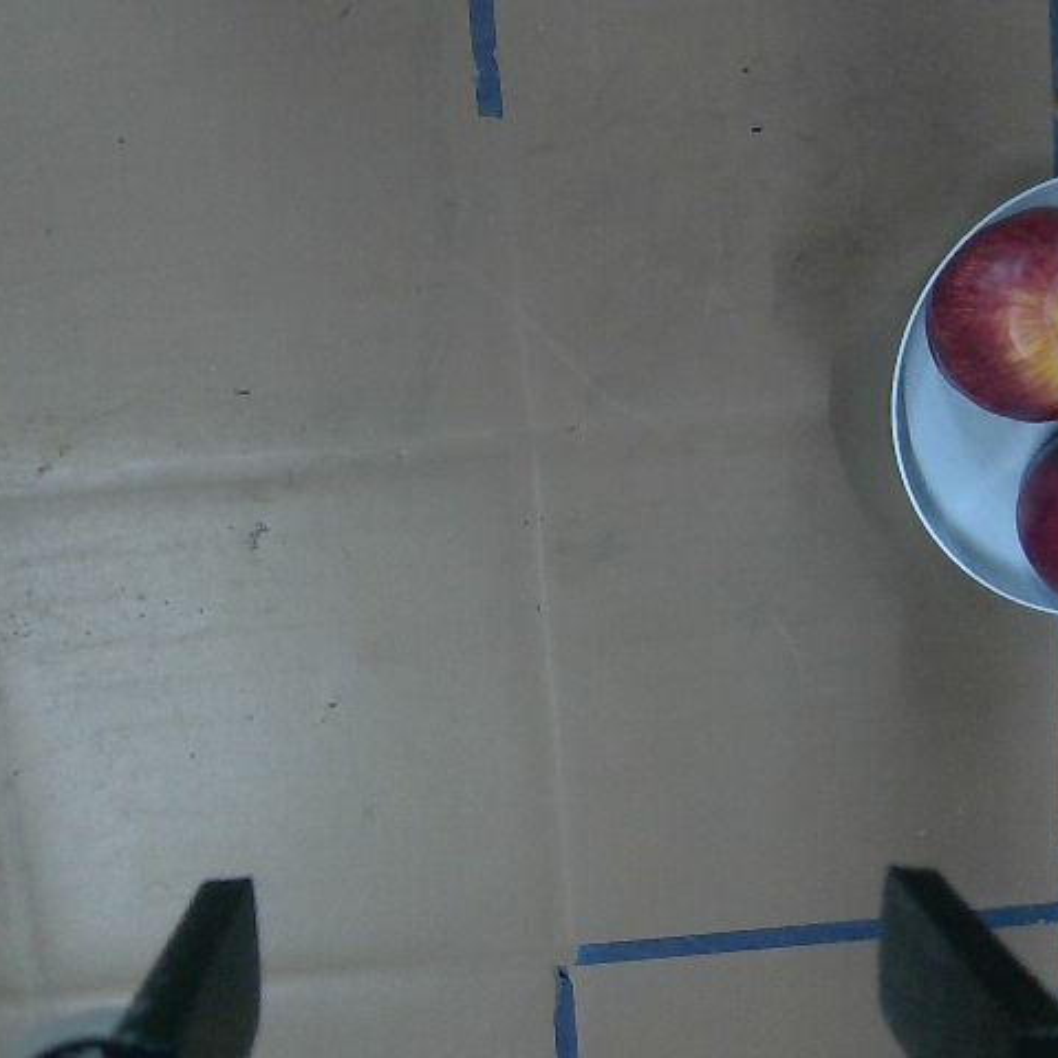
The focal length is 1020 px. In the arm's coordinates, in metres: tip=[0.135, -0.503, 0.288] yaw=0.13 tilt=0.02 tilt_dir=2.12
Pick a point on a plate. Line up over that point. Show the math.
Plate: pixel (959, 452)
Where the gripper would land: (522, 611)
Offset right in the picture ≈ 0.185 m
Offset up in the picture ≈ 0.067 m
Picture right, in the arm's axes = (cos(yaw), sin(yaw)) = (cos(0.13), sin(0.13)) = (0.992, 0.130)
Picture up, in the arm's axes = (-sin(yaw), cos(yaw)) = (-0.130, 0.992)
Move = offset right × picture right + offset up × picture up = 0.185 × (0.992, 0.130) + 0.067 × (-0.130, 0.992) = (0.175, 0.091) m
Goal = tip + move = (0.135, -0.503) + (0.175, 0.091) = (0.310, -0.412) m
Distance to move = √(0.175² + 0.091²) = 0.197 m
Lined up to begin with (within 0.02 m)? 0.197 ≥ 0.02, so no
